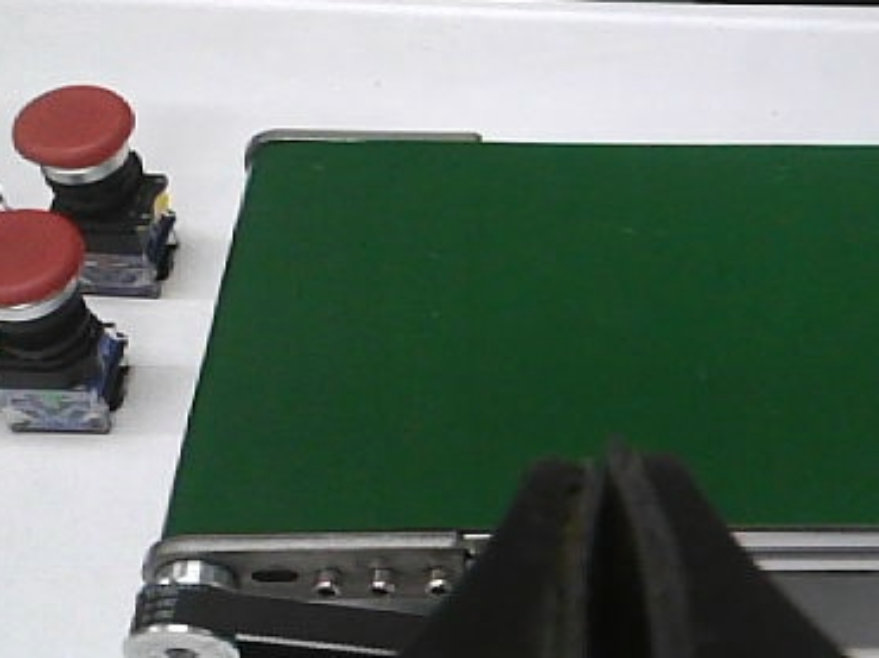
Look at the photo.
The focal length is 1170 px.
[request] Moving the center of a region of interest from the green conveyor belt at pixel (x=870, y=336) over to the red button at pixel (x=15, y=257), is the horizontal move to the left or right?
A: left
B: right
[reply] A: left
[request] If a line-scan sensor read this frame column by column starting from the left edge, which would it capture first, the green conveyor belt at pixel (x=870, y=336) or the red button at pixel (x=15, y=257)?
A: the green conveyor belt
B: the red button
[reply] B: the red button
